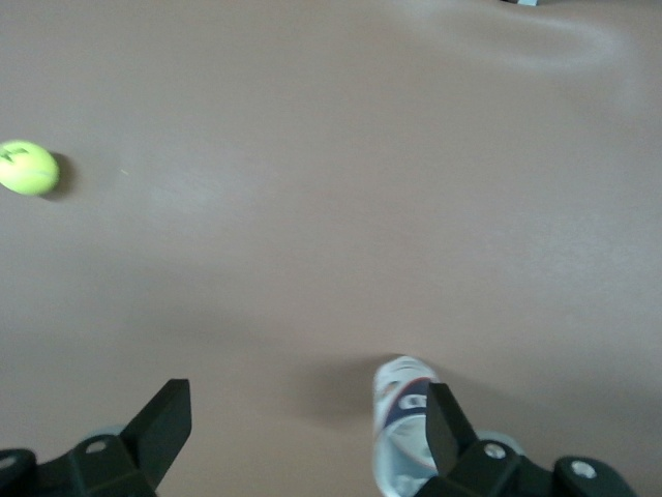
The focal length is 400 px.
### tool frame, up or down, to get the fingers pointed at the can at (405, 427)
Go down.

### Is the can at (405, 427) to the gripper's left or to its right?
That's right.

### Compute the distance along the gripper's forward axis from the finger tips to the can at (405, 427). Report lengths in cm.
Estimated 13.8 cm.

